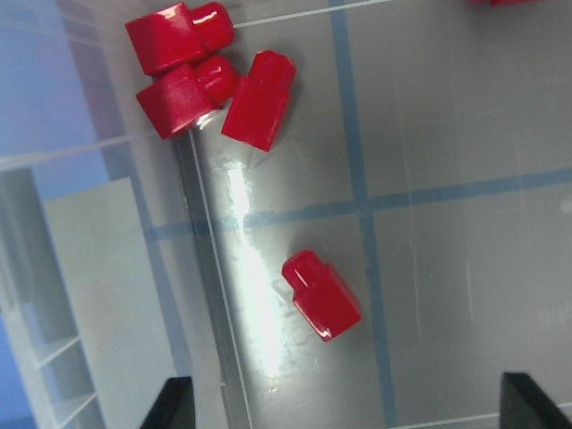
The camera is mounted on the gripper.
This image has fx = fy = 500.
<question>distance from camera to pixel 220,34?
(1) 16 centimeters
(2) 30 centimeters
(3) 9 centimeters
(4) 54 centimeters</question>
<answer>(2)</answer>
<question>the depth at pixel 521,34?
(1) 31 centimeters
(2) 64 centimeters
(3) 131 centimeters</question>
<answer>(1)</answer>
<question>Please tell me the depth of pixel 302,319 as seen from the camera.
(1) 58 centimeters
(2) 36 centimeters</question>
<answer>(2)</answer>
